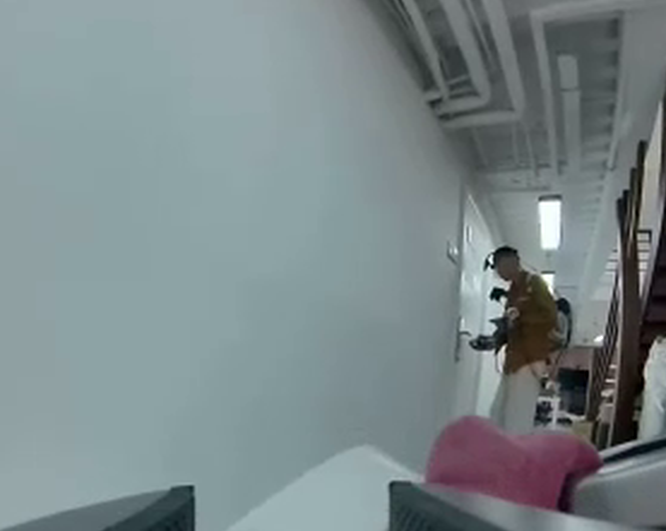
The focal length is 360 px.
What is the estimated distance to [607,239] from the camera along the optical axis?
3.450 metres

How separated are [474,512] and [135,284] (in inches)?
24.66

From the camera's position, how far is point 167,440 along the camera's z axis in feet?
1.926

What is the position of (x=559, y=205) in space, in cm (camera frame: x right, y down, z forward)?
(189.1, -53.7, 286.8)

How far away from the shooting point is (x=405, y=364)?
5.157ft

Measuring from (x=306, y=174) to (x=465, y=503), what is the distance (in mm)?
1004

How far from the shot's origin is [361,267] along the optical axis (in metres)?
1.259

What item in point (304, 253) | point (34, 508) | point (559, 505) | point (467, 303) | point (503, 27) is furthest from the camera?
point (467, 303)

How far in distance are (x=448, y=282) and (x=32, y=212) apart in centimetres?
207.9

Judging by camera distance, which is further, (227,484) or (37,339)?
(227,484)

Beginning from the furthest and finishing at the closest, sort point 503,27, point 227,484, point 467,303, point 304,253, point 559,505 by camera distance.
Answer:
point 467,303
point 503,27
point 304,253
point 227,484
point 559,505

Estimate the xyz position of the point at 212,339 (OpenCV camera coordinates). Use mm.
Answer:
(-246, 151, 703)

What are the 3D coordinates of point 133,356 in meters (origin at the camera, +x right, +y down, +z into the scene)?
(-0.344, 0.153, 0.554)

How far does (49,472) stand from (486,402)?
3684 mm

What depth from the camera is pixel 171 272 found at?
0.634 meters

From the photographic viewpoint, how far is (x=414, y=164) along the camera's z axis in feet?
5.788

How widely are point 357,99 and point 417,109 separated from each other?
2.294 feet

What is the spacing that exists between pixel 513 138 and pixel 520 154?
22.6 cm

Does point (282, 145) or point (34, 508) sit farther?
point (282, 145)

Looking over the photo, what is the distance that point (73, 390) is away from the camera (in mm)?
458

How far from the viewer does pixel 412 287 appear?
166.1 centimetres

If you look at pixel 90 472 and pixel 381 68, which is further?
pixel 381 68

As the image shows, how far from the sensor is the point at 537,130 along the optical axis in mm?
2283
